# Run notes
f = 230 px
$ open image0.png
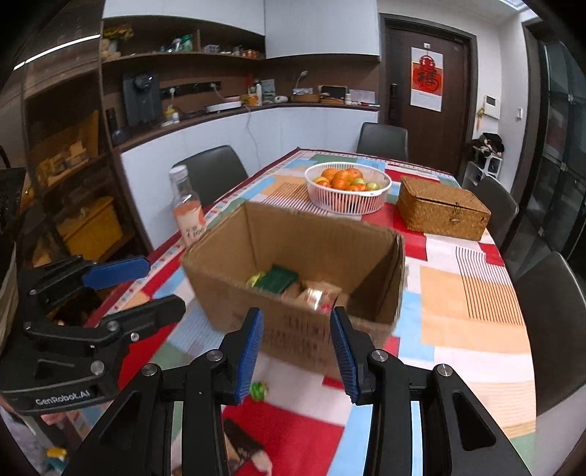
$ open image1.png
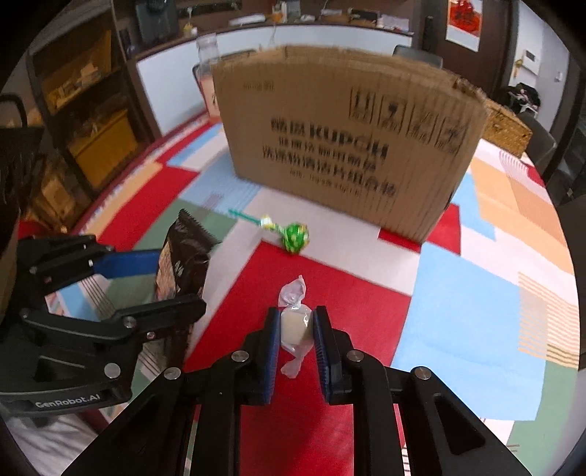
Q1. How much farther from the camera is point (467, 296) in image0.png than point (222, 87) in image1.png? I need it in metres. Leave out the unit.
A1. 0.187

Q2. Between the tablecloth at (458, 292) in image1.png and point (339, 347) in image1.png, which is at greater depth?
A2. tablecloth at (458, 292) in image1.png

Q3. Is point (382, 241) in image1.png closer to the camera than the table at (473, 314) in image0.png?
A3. Yes

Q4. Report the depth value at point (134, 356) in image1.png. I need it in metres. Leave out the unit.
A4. 0.068

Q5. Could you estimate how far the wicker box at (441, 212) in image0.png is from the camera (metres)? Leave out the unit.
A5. 0.469

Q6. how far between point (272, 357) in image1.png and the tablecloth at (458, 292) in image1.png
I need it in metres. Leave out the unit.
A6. 0.191

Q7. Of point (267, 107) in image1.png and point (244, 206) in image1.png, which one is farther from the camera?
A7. point (244, 206) in image1.png

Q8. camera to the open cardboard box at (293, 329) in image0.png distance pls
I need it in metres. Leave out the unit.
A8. 0.207

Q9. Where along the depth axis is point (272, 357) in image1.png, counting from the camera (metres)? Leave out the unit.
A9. 0.078

